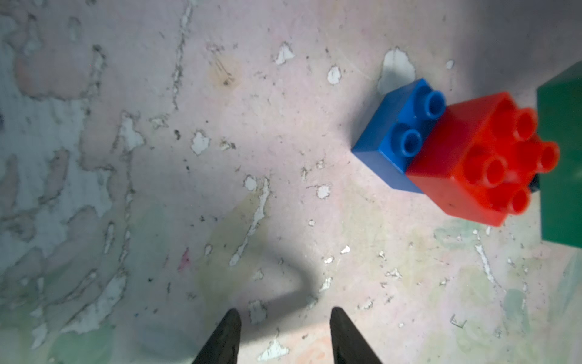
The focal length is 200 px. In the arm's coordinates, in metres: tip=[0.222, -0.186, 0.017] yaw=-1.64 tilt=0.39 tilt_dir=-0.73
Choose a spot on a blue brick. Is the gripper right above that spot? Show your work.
Blue brick: pixel (387, 136)
Spot straight below the gripper: (282, 304)
Error right in the picture ~ 0.038 m
Error up in the picture ~ 0.073 m
Picture right, in the arm's axes = (cos(yaw), sin(yaw)) = (cos(-1.64), sin(-1.64)) = (-0.069, -0.998)
Picture up, in the arm's axes = (-sin(yaw), cos(yaw)) = (0.998, -0.069)
Move = error right * picture right + error up * picture up = 0.038 * (-0.069, -0.998) + 0.073 * (0.998, -0.069) = (0.070, -0.043) m
Target = tip + move = (0.222, -0.186) + (0.070, -0.043) = (0.292, -0.229) m
Distance to move = sqrt(0.070**2 + (-0.043)**2) = 0.082 m
Lined up (within 0.02 m)? 0.082 >= 0.02, so no
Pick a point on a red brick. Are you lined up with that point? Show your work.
Red brick: pixel (473, 163)
Spot straight below the gripper: (282, 304)
Error right in the picture ~ 0.053 m
Error up in the picture ~ 0.063 m
Picture right, in the arm's axes = (cos(yaw), sin(yaw)) = (cos(-1.64), sin(-1.64)) = (-0.069, -0.998)
Picture up, in the arm's axes = (-sin(yaw), cos(yaw)) = (0.998, -0.069)
Move = error right * picture right + error up * picture up = 0.053 * (-0.069, -0.998) + 0.063 * (0.998, -0.069) = (0.059, -0.057) m
Target = tip + move = (0.222, -0.186) + (0.059, -0.057) = (0.281, -0.243) m
Distance to move = sqrt(0.059**2 + (-0.057)**2) = 0.082 m
Lined up (within 0.02 m)? 0.082 >= 0.02, so no
